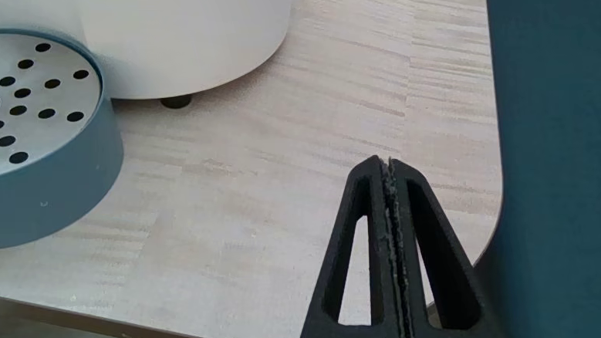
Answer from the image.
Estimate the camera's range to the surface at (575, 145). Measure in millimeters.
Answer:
672 mm.
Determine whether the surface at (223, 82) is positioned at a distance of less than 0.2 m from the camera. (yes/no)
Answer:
No.
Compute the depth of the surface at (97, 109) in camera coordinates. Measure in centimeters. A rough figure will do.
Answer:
25 cm.
